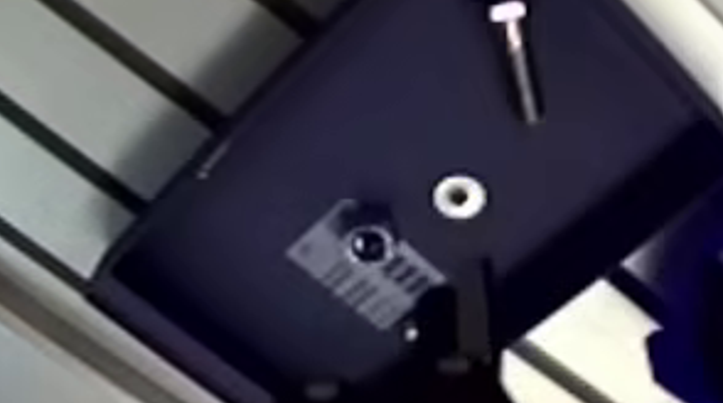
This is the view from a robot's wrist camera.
At what distance from the camera does the washer at [456, 190] appear? Roughly is fine. Spell it out. Answer: Thirty-three centimetres.
How far does the camera sit from the spot at [210, 288]? Roughly is fine. Spell it out. Answer: Thirty-six centimetres.
distance from camera to the spot at [515, 256]? Roughly is fine. Spell it out. Answer: Thirty-four centimetres.
How far would I have to move to get from the spot at [515, 256] to the washer at [456, 190] in a straight line? Roughly is fine. Spell it out. Answer: Four centimetres.
Camera-to-spot at [288, 89] range? Roughly is fine. Spell it out. Answer: Thirty-two centimetres.
